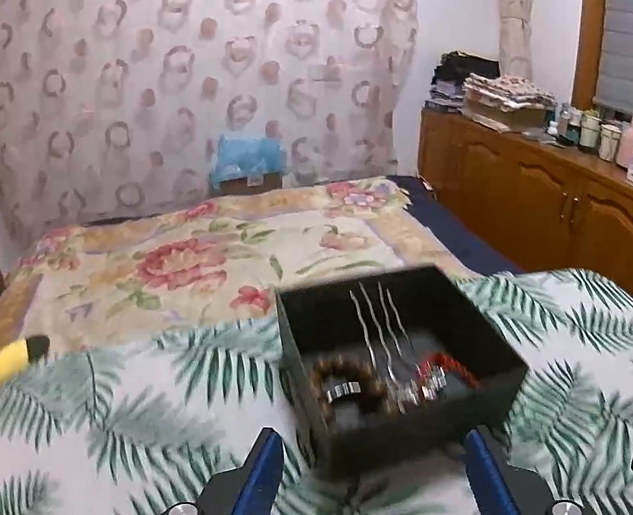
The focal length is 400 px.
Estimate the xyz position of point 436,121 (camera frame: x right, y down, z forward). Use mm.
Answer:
(626, -771, 2044)

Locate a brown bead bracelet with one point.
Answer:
[346, 386]

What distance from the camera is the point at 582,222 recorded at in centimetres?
119.7

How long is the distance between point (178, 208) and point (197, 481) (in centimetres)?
197.8

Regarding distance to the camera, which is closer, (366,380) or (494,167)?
(366,380)

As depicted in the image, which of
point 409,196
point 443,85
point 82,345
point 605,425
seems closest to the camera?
point 605,425

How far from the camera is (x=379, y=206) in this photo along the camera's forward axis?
1356 millimetres

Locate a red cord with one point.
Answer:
(445,364)

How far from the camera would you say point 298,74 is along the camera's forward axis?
191.1 centimetres

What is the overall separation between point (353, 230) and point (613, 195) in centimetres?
88.8

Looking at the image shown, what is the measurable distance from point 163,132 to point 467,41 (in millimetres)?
1708

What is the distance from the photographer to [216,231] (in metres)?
1.217

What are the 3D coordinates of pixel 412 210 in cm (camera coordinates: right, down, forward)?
(31.9, -16.3, 131.8)

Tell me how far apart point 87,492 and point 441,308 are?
0.964 feet

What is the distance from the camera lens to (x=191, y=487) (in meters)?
0.205

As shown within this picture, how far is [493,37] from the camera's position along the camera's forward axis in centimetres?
192.9

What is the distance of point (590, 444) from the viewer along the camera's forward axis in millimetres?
207

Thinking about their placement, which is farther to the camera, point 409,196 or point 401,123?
point 401,123

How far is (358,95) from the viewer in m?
2.005
